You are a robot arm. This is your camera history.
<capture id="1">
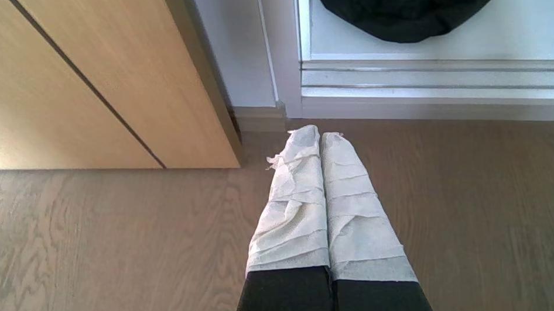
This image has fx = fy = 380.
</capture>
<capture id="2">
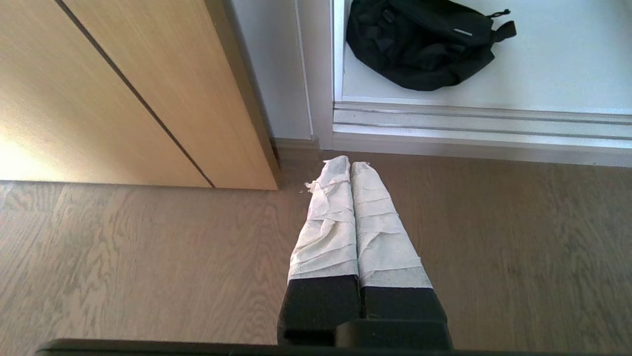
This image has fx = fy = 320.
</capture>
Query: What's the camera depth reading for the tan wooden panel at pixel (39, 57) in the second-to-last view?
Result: Approximately 45.7 centimetres.
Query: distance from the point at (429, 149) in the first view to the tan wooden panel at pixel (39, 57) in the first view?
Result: Approximately 68.7 centimetres.
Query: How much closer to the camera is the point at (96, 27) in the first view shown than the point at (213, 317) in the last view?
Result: 25.9 centimetres.
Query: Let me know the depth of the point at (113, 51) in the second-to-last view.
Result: Approximately 44.3 centimetres.
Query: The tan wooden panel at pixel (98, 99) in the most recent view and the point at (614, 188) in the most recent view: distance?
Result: Approximately 107.6 centimetres.
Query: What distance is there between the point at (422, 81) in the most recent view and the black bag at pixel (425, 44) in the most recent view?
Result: Approximately 9.3 centimetres.
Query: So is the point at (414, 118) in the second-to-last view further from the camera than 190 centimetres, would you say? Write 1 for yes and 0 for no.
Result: 0
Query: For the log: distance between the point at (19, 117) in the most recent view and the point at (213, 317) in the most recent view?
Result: Approximately 49.8 centimetres.
